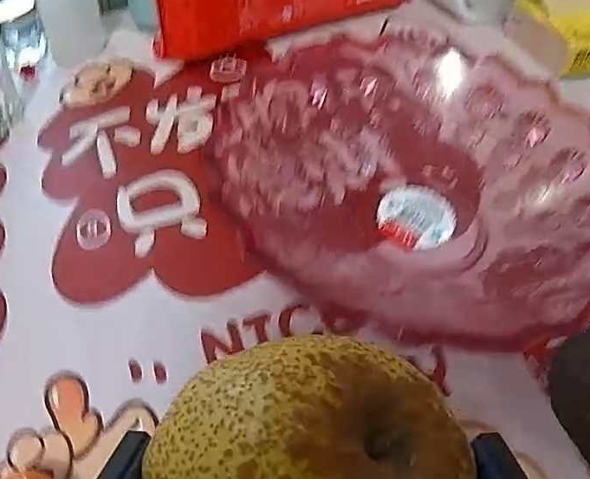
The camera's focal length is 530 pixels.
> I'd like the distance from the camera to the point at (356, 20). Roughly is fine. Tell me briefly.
It's roughly 55 centimeters from the lens.
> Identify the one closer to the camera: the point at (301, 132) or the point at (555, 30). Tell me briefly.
The point at (301, 132), by the look of it.
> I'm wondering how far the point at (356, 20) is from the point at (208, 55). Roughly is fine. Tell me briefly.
Best guess: 17 centimeters.
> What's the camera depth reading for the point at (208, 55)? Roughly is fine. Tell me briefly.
Roughly 50 centimeters from the viewpoint.
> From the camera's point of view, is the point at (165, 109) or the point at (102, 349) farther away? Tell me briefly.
It's the point at (165, 109).
